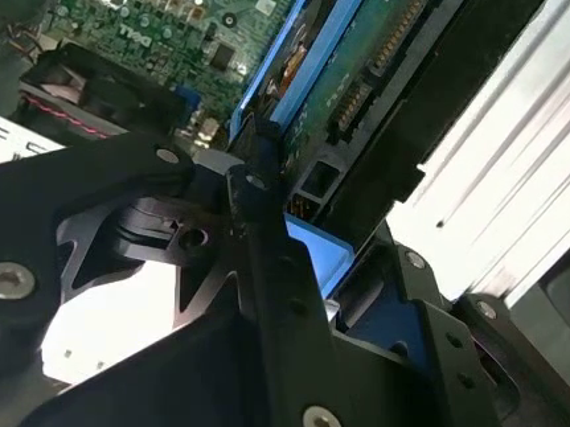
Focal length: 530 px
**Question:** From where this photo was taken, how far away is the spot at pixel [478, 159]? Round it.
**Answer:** 50 centimeters

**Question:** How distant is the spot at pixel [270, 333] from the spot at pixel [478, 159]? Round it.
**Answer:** 47 centimeters

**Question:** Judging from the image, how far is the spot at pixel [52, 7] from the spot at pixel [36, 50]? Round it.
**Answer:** 5 centimeters

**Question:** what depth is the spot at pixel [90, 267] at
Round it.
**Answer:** 10 centimeters

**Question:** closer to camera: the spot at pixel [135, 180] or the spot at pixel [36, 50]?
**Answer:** the spot at pixel [135, 180]

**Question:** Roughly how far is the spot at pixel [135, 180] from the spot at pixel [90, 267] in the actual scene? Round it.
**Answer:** 2 centimeters

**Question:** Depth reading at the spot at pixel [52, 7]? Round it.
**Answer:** 40 centimeters

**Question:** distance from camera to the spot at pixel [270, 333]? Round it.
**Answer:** 8 centimeters

